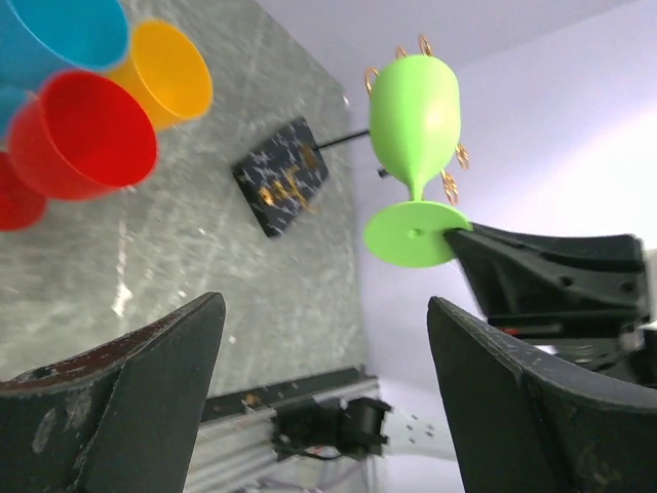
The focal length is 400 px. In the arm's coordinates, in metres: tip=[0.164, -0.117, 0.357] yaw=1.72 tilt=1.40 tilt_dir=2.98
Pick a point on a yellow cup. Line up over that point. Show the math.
Yellow cup: pixel (165, 74)
Spot straight below the gripper: left of the image
Gap right in the image ~ 0.056 m
Gap up in the image ~ 0.257 m
Image right, in the arm's axes = (cos(yaw), sin(yaw)) = (cos(1.72), sin(1.72)) = (-0.149, 0.989)
Image up, in the arm's axes = (-sin(yaw), cos(yaw)) = (-0.989, -0.149)
Move = gap right * image right + gap up * image up = 0.056 * (-0.149, 0.989) + 0.257 * (-0.989, -0.149) = (-0.263, 0.017) m
Target = tip + move = (0.164, -0.117) + (-0.263, 0.017) = (-0.099, -0.100) m
Length of the move = sqrt((-0.263)**2 + 0.017**2) = 0.264 m
Lined up before the move (within 0.02 m)? 0.264 >= 0.02, so no
